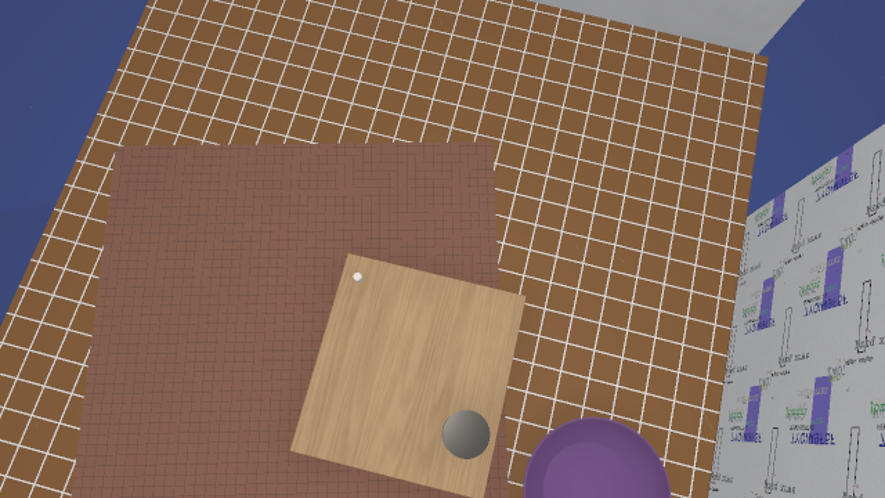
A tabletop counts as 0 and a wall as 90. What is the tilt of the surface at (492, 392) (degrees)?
0
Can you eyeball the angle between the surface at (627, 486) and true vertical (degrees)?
89
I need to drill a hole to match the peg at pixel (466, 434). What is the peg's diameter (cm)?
4.2
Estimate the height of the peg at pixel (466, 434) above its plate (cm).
6.1
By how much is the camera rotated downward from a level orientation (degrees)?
74
